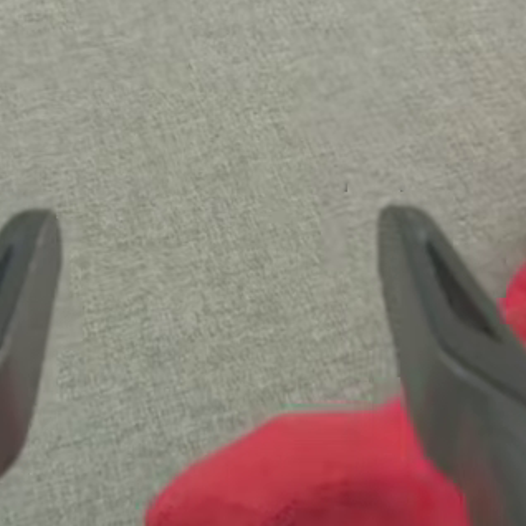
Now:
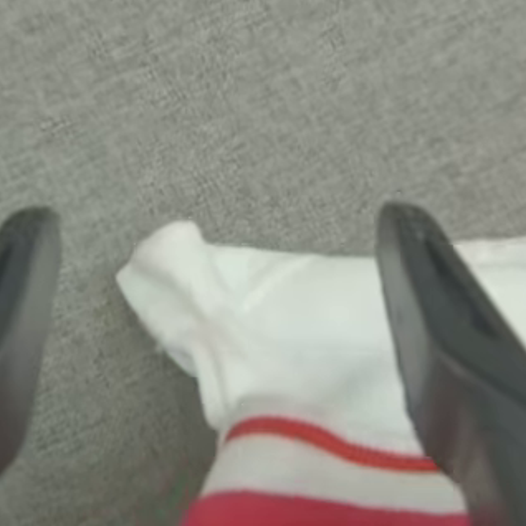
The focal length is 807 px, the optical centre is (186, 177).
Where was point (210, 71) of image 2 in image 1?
[137, 54]
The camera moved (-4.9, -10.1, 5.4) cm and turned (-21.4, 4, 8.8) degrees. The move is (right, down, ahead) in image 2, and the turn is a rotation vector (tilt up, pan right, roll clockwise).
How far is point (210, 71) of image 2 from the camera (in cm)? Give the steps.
Same point in image 1: (137, 54)
Lens distortion: small
Without the rotation = (137, 54) rotated by (21.4, -4, -8.8) degrees = (22, -276)
Shift in y = -276 - 71 = -347 px
Pixels from centre = -276 - 177 = -453 px
Depth = (focal length * move down - pixels from centre * move ahead) / shift = (807 * (-10.1) - (-453) * 5.4) / (-347) = (-8150.7 - (-2446.2)) / (-347) = -5704.5 / (-347) = 16.4 cm
